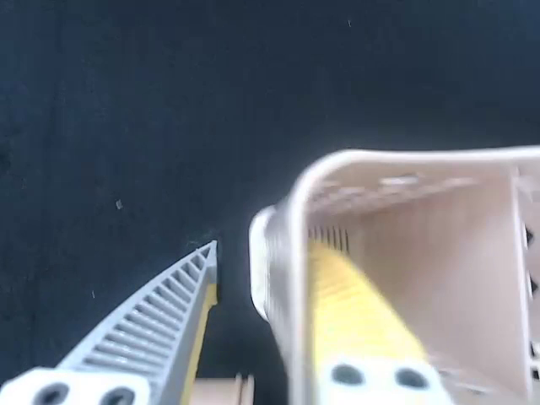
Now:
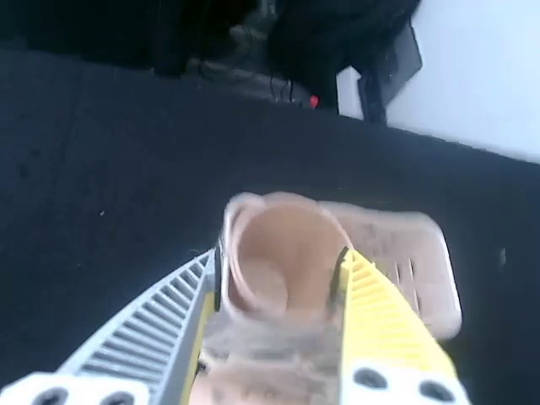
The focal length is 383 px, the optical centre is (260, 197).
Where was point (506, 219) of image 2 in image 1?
out of view
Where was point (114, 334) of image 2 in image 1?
on the gripper
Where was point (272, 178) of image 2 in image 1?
[382, 120]
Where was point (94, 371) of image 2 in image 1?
on the gripper
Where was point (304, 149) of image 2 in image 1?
[436, 63]
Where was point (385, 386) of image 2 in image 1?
on the gripper
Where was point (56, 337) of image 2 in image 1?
hidden
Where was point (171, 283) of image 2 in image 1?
on the gripper
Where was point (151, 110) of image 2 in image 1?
[183, 12]
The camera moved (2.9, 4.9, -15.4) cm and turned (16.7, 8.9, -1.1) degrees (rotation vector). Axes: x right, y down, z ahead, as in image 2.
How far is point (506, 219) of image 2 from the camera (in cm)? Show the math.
Match in image 1: out of view, so can't triangulate
Depth by eye: about 48.1 cm
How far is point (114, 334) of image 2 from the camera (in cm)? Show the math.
Match in image 1: it moves with the camera, so can't triangulate
Depth by eye: about 8.8 cm
